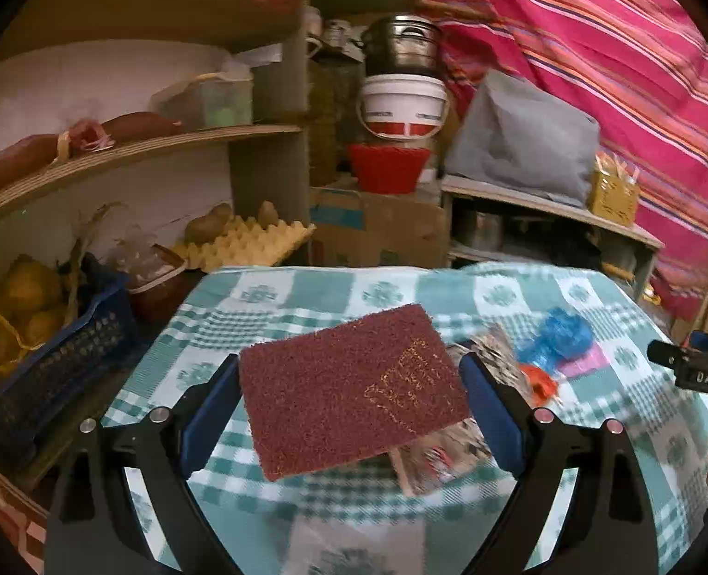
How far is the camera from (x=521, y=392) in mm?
166

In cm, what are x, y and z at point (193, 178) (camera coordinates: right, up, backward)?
(-41.9, 28.3, -62.3)

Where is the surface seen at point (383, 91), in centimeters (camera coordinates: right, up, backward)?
(9.4, 61.5, -74.3)

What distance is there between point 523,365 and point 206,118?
0.610m

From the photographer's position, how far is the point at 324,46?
26.84 inches

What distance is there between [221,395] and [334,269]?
30.6 centimetres

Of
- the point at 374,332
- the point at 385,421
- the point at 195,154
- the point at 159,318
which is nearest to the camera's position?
the point at 385,421

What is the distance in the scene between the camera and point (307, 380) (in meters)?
0.101

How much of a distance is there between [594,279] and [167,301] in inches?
28.91

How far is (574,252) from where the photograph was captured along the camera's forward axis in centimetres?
67.4

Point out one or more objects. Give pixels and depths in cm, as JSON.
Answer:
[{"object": "red bowl", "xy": [388, 166], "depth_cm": 68.0}, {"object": "egg tray", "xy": [254, 245], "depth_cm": 61.3}, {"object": "blue plastic wrapper", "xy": [559, 340], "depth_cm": 20.6}, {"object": "orange scrap", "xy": [538, 386], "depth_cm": 18.0}, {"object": "green checked tablecloth", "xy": [305, 305], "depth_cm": 33.5}, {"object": "pink wrapper", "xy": [585, 365], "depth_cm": 21.7}]

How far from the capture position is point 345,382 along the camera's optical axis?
101mm

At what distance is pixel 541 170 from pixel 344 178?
64.0cm

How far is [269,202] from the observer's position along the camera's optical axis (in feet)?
2.220

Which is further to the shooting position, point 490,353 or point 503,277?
point 503,277

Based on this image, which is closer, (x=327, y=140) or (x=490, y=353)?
(x=490, y=353)

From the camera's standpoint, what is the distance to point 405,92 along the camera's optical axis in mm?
720

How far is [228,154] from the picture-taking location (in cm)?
71.7
